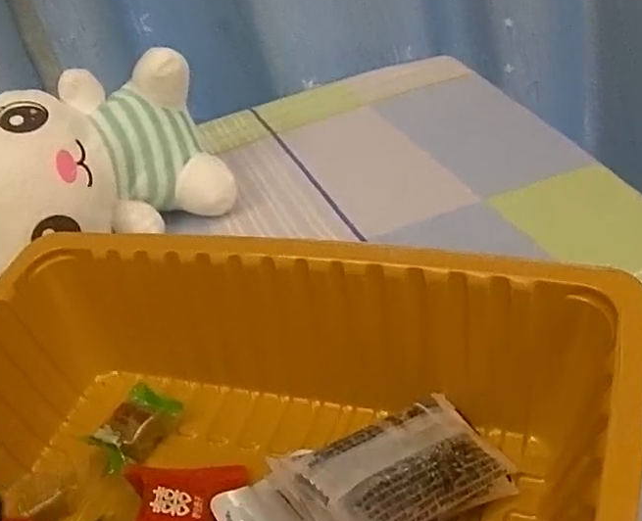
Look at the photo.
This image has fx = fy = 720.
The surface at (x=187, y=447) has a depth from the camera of 303 mm.
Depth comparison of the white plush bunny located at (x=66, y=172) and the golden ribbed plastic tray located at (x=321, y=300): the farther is the white plush bunny.
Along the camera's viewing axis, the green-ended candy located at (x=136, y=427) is 297 mm out.
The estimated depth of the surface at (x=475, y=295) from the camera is 261 mm.
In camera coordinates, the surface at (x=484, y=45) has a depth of 764 mm.
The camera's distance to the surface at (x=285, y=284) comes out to 291 mm.
